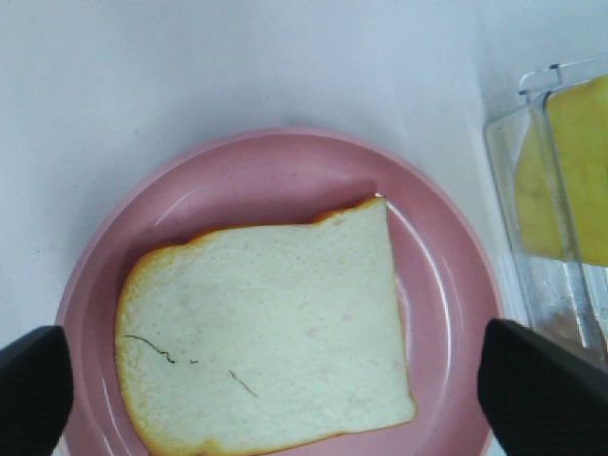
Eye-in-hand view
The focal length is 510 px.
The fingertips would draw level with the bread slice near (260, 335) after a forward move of 96mm.
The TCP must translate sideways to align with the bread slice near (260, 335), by 5mm to the left.
